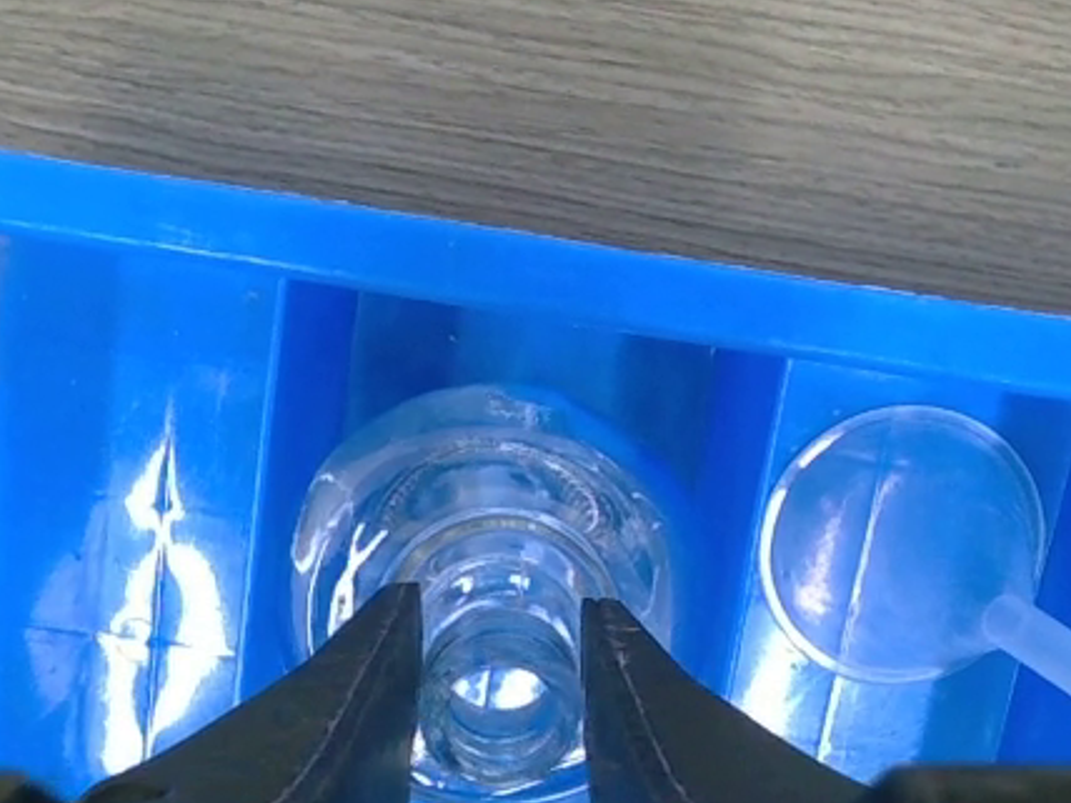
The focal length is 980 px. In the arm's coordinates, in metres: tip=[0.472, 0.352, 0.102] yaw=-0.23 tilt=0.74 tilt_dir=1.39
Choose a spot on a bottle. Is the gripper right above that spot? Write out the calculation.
Bottle: pixel (479, 494)
Spot straight below the gripper: (496, 614)
Gap right in the picture ≈ -0.004 m
Gap up in the picture ≈ 0.018 m
Picture right, in the arm's axes = (cos(yaw), sin(yaw)) = (cos(-0.23), sin(-0.23)) = (0.974, -0.228)
Picture up, in the arm's axes = (-sin(yaw), cos(yaw)) = (0.228, 0.974)
Move = gap right · picture right + gap up · picture up = -0.004 · (0.974, -0.228) + 0.018 · (0.228, 0.974) = (0.000, 0.018) m
Goal = tip + move = (0.472, 0.352) + (0.000, 0.018) = (0.472, 0.370) m
Length of the move = √(0.000² + 0.018²) = 0.018 m
Lined up (within 0.02 m)? 0.018 < 0.02, so yes
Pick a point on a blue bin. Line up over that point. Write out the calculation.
Blue bin: pixel (28, 398)
Spot straight below the gripper: (496, 614)
Gap right in the picture ≈ -0.110 m
Gap up in the picture ≈ 0.031 m
Picture right, in the arm's axes = (cos(yaw), sin(yaw)) = (cos(-0.23), sin(-0.23)) = (0.974, -0.228)
Picture up, in the arm's axes = (-sin(yaw), cos(yaw)) = (0.228, 0.974)
Move = gap right · picture right + gap up · picture up = -0.110 · (0.974, -0.228) + 0.031 · (0.228, 0.974) = (-0.100, 0.055) m
Goal = tip + move = (0.472, 0.352) + (-0.100, 0.055) = (0.372, 0.407) m
Length of the move = √((-0.100)² + 0.055²) = 0.114 m
Already lined up (within 0.02 m)? 0.114 ≥ 0.02, so no
